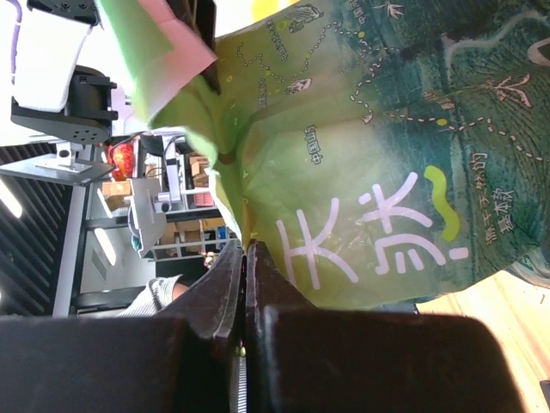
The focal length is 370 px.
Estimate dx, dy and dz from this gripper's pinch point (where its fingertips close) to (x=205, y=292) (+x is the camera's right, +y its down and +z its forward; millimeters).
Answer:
(0, 4, -57)

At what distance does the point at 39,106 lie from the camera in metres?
0.45

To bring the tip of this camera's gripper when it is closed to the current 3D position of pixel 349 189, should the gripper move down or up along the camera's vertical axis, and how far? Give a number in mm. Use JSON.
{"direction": "up", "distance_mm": 23}

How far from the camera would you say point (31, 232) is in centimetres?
317.1

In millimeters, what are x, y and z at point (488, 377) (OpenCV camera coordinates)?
(18, 14, 32)

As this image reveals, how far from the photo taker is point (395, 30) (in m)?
0.15

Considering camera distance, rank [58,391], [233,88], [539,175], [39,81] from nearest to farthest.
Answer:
[58,391]
[539,175]
[233,88]
[39,81]

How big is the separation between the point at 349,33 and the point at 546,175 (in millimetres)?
92

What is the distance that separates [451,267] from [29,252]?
12.437 ft

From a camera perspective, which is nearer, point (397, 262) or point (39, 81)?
point (397, 262)

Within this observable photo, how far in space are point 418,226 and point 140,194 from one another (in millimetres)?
950

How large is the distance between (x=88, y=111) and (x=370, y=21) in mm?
450

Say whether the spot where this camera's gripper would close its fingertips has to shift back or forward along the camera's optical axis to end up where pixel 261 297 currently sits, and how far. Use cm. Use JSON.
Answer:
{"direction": "back", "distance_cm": 6.0}

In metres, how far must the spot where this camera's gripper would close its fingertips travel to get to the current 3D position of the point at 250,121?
0.05

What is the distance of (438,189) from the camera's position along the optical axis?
126mm

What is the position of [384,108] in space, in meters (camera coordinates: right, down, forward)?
(0.040, -0.035, 0.137)

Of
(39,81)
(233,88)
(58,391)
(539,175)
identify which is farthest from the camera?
(39,81)

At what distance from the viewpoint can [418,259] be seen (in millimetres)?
129

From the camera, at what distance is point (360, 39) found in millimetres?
158

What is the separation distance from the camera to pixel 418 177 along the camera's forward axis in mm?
127

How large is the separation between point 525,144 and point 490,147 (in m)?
0.01

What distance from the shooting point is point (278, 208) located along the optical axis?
5.41 inches

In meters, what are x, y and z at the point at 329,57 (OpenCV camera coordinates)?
(0.023, -0.063, 0.158)

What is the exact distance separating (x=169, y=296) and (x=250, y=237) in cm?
95.3

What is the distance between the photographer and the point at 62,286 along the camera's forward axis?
3469 millimetres

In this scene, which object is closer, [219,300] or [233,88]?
[219,300]
